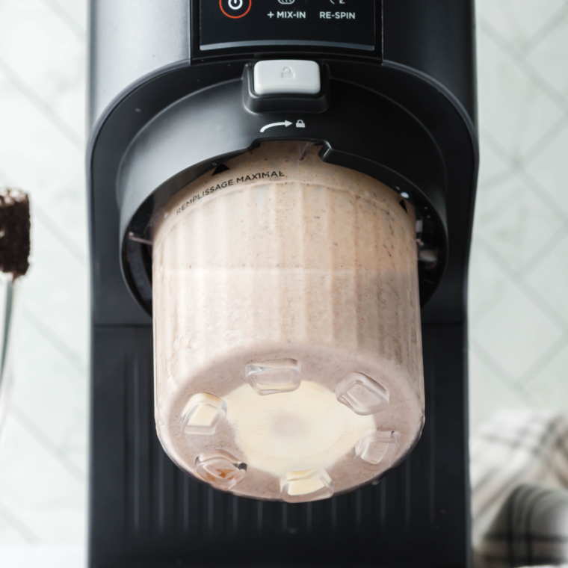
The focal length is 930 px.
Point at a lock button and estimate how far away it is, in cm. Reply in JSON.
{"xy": [287, 77], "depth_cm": 35.0}
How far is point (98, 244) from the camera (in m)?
0.414
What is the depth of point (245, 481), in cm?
38.3
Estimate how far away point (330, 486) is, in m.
0.382
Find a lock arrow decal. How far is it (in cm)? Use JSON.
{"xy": [276, 124], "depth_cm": 35.4}
